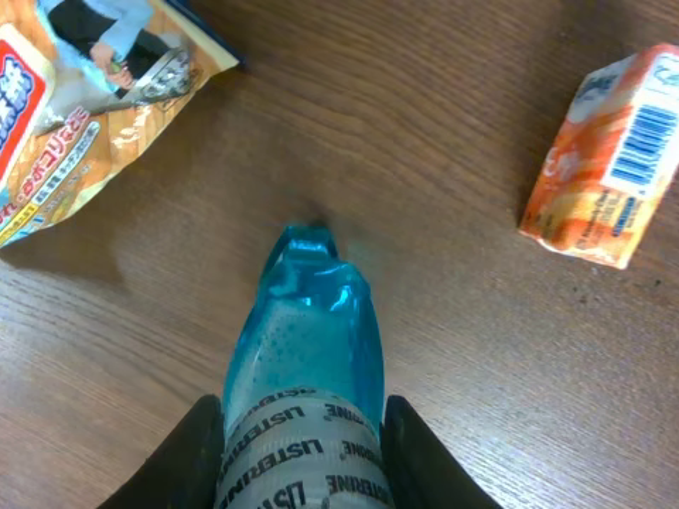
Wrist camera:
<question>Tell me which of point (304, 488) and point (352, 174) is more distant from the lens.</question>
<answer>point (352, 174)</answer>
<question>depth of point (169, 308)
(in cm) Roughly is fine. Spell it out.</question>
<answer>twenty-four centimetres</answer>
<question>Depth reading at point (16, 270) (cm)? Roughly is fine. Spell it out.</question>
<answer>twenty-four centimetres</answer>
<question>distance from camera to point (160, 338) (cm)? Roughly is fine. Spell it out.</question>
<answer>twenty-five centimetres</answer>
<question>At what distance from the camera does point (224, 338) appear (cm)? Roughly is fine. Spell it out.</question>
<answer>twenty-four centimetres</answer>
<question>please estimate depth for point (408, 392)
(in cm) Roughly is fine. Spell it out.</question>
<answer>twenty-four centimetres</answer>
